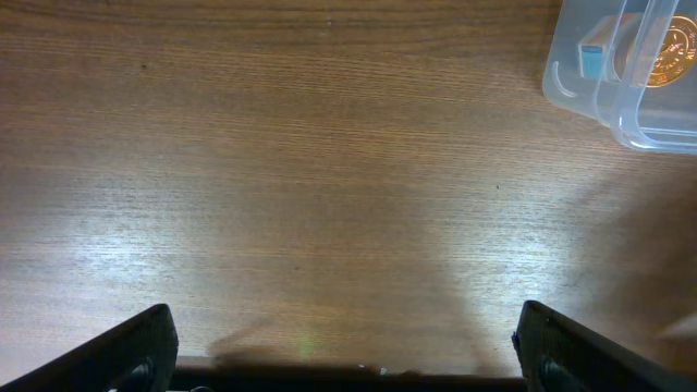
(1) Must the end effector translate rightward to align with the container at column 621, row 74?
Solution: yes
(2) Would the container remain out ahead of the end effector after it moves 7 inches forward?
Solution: no
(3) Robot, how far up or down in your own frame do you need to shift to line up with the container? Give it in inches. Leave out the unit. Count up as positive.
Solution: 2.0
